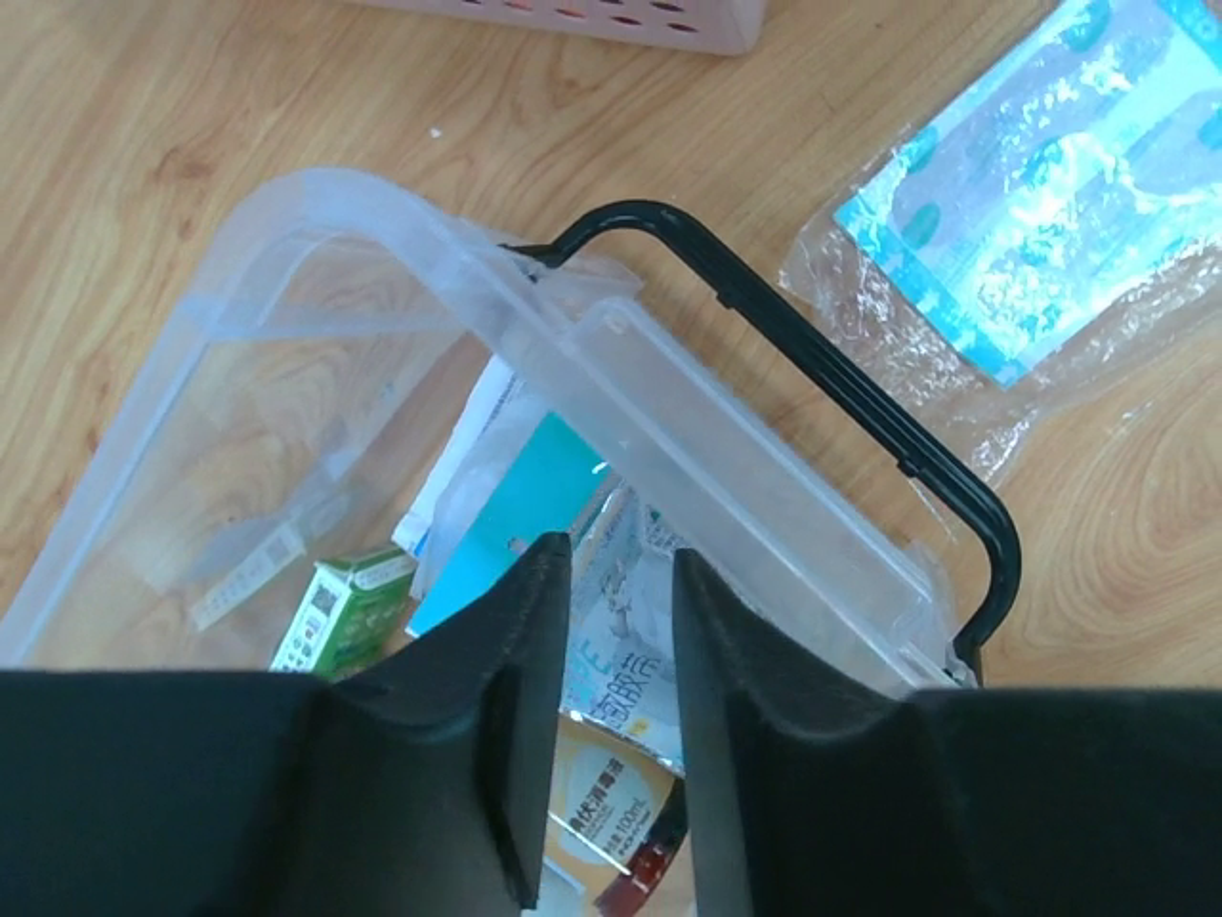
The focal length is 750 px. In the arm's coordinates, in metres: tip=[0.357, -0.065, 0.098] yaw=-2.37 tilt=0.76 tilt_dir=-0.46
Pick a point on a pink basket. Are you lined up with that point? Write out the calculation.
Pink basket: pixel (728, 37)
Where the gripper would land if lowered straight down: (661, 522)
Error right in the image: about 0.008 m
Error up in the image: about 0.117 m
Image right, in the arm's axes = (cos(yaw), sin(yaw)) = (cos(-2.37), sin(-2.37)) = (-0.717, -0.697)
Image up, in the arm's axes = (-sin(yaw), cos(yaw)) = (0.697, -0.717)
Move = error right * image right + error up * image up = 0.008 * (-0.717, -0.697) + 0.117 * (0.697, -0.717) = (0.076, -0.089) m
Target = tip + move = (0.357, -0.065) + (0.076, -0.089) = (0.433, -0.154) m
Distance to move = sqrt(0.076^2 + (-0.089)^2) = 0.117 m
Lined up (within 0.02 m)? 0.117 >= 0.02, so no
